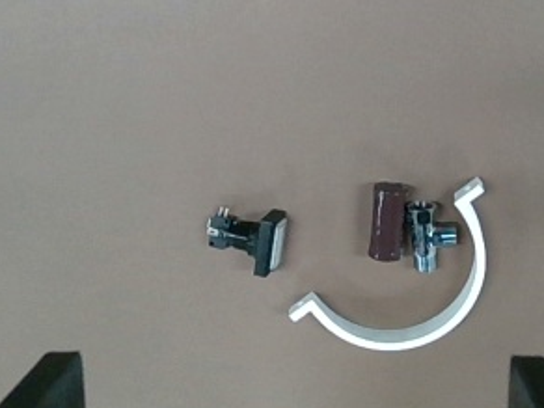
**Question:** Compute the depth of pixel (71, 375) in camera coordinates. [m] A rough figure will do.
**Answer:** 0.15 m.

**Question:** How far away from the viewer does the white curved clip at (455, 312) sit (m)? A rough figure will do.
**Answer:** 0.61 m.

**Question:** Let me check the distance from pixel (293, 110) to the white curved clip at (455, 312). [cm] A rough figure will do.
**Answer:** 22 cm.

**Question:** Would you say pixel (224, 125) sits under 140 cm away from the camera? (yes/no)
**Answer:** Yes.

